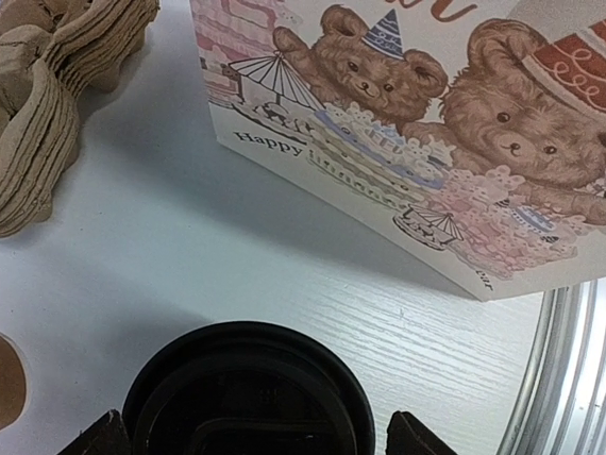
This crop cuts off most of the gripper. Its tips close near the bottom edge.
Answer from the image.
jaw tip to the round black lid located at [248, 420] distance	0.6 centimetres
